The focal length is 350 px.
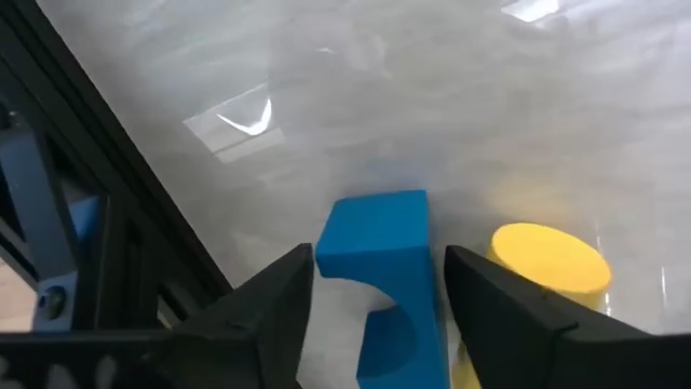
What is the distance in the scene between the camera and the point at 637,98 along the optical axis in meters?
0.098

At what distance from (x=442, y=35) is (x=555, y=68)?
0.033 m

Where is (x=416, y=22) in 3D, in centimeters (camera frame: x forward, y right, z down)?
(9.7, 1.9, -4.9)

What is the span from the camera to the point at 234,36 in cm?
10.8

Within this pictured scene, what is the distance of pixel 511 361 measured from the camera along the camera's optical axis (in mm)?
71

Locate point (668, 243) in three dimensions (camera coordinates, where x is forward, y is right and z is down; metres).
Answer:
(0.120, 0.111, 0.016)

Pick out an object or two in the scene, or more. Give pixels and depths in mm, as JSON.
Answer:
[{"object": "blue arch block", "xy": [380, 265], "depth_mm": 95}]

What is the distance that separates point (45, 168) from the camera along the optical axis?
10.2cm

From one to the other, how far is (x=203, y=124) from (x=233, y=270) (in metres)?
0.071

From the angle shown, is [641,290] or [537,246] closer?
[537,246]

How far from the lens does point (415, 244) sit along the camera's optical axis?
9.2cm

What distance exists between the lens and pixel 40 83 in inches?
4.10

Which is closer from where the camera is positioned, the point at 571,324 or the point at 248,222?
the point at 571,324

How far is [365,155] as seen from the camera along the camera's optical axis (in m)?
0.122

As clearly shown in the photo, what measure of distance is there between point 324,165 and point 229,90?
4.1cm

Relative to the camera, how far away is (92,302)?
0.346ft

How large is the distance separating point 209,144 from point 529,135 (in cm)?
11.0
